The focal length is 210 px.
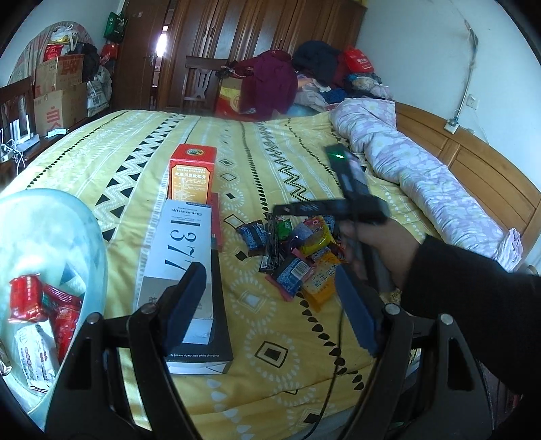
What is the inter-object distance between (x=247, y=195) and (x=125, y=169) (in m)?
0.367

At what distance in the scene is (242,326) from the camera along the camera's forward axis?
0.877 feet

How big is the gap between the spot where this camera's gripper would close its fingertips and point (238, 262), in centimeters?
24.9

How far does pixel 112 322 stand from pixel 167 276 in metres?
0.095

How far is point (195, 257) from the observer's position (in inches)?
7.31

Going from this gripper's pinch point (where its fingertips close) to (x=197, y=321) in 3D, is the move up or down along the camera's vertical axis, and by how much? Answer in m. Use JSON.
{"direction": "down", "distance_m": 0.047}

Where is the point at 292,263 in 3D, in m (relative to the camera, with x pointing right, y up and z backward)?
(0.045, -0.084, -0.354)

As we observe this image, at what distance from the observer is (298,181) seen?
703mm

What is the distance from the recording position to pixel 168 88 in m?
1.609

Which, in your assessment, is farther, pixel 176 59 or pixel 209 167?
pixel 176 59

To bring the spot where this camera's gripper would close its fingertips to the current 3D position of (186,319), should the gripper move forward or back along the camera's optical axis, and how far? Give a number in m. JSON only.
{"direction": "back", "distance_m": 0.047}

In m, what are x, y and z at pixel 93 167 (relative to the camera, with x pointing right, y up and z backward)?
(-0.517, 0.142, -0.446)

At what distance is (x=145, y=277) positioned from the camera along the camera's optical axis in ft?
0.486

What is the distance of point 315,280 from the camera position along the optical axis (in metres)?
0.349

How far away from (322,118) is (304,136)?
10.07 inches

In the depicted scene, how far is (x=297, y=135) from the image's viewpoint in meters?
1.208

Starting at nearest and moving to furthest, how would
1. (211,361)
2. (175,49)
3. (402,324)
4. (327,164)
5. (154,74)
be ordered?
(402,324) → (211,361) → (327,164) → (175,49) → (154,74)

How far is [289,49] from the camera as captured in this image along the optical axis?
1.578 meters

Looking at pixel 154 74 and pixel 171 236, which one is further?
pixel 154 74

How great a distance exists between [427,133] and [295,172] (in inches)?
40.35

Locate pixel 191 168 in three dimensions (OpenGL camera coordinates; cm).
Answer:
(-12.0, 7.4, -30.9)

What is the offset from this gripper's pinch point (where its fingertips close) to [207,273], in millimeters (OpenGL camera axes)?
(-53, -18, -45)

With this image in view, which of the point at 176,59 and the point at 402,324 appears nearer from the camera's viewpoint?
the point at 402,324

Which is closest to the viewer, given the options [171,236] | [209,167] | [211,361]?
[211,361]

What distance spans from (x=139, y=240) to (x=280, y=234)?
0.281m

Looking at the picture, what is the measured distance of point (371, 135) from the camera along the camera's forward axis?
0.904 m

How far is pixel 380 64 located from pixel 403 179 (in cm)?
146.5
